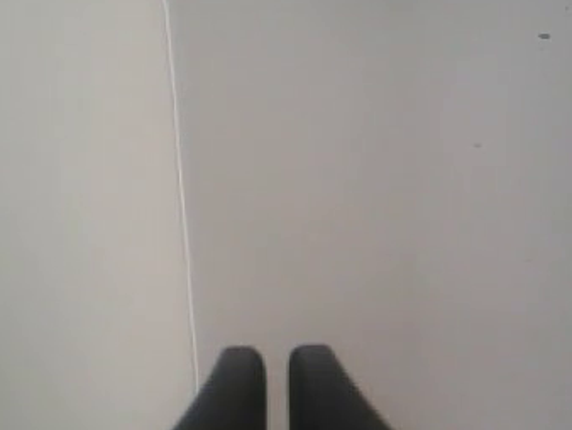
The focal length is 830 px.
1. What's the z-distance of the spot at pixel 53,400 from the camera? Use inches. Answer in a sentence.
In this image, the depth of the spot at pixel 53,400 is roughly 25.5 in.
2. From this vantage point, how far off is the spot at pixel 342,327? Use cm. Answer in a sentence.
From the lens, the spot at pixel 342,327 is about 69.1 cm away.
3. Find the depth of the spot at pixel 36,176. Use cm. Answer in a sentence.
From where the picture was taken, the spot at pixel 36,176 is about 61.3 cm away.
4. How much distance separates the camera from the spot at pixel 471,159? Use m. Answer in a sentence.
The z-distance from the camera to the spot at pixel 471,159 is 0.620 m.
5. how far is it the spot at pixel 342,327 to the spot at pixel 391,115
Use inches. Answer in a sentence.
The estimated distance from the spot at pixel 391,115 to the spot at pixel 342,327 is 7.2 in.
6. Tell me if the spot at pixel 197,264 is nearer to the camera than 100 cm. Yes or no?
yes
